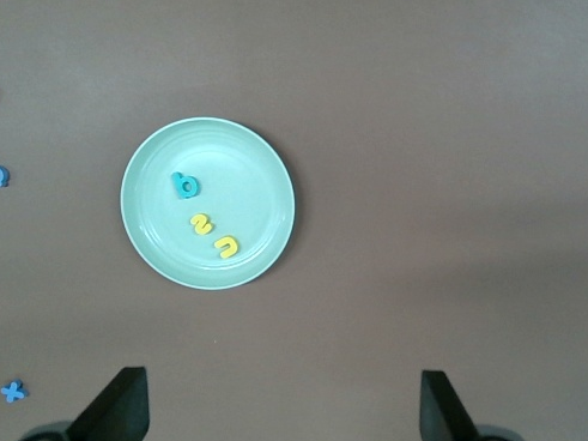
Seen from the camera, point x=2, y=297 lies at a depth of 59.8 centimeters.
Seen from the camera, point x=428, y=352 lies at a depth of 57.9 centimeters.
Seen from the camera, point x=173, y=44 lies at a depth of 52.3 centimeters.
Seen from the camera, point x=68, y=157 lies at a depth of 55.6 centimeters.
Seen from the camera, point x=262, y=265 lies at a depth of 54.7 centimeters.
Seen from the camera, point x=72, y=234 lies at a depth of 57.5 centimeters.
